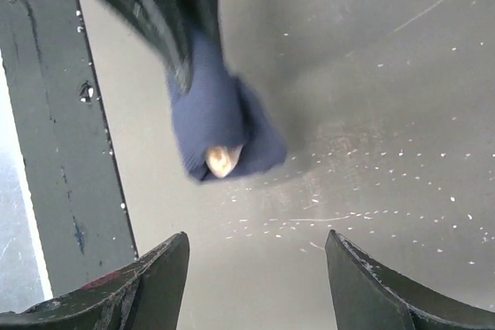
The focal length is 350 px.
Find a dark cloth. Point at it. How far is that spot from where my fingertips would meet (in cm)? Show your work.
Where the fingertips would meet: at (257, 242), depth ≈ 14.9 cm
Dark cloth: at (220, 112), depth ≈ 19.2 cm
Ahead = object depth − fingertip depth = 19.2 − 14.9 = 4.3 cm
Right of the fingertips ≈ -2.2 cm
Down from the fingertips ≈ -6.6 cm
Distance = √(ahead² + right² + down²) = √(4.3² + (-2.2)² + (-6.6)²) = 8.2 cm
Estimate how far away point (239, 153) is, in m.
0.218
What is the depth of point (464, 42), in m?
0.231
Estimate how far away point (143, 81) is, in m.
0.322
